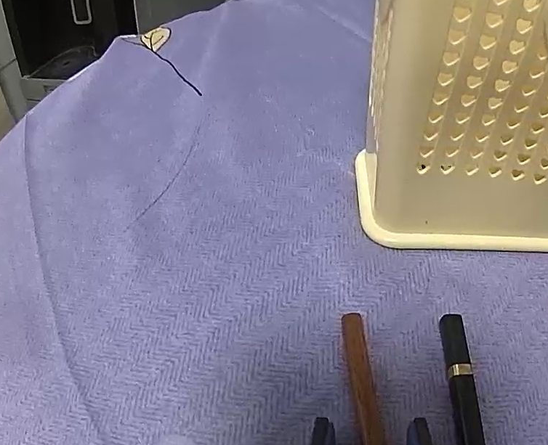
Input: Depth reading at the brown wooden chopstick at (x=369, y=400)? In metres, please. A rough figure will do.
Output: 0.12 m.
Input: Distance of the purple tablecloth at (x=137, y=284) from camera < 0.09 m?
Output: no
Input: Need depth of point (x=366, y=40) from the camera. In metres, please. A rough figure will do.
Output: Point (x=366, y=40) sits about 0.30 m away.
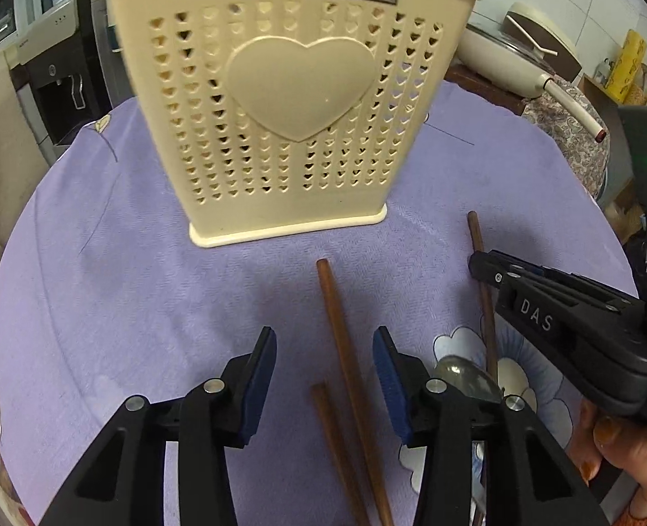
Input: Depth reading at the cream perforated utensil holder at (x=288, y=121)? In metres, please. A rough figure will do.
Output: 0.10 m.
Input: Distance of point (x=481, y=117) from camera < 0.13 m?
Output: no
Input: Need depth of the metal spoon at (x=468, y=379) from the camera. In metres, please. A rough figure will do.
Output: The metal spoon at (x=468, y=379) sits about 0.12 m away.
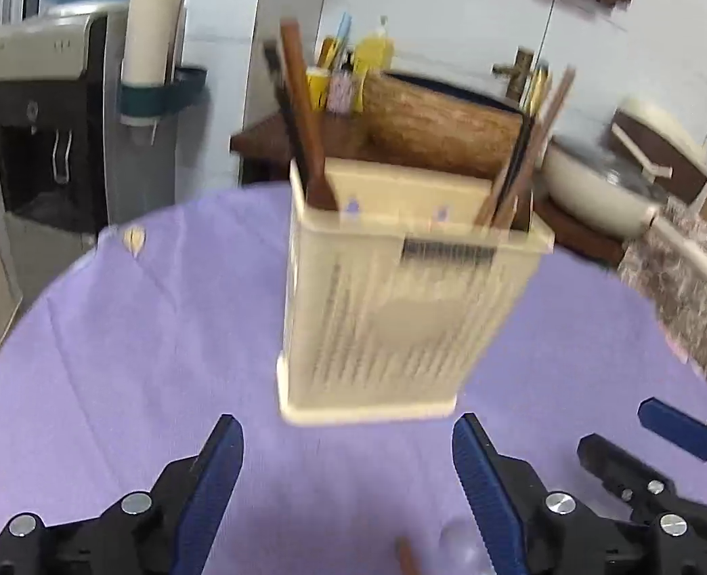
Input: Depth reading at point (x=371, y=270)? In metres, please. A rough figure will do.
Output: 0.20 m.
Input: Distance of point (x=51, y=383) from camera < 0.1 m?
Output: no
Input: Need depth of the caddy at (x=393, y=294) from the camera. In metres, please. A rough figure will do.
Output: The caddy at (x=393, y=294) sits about 0.21 m away.
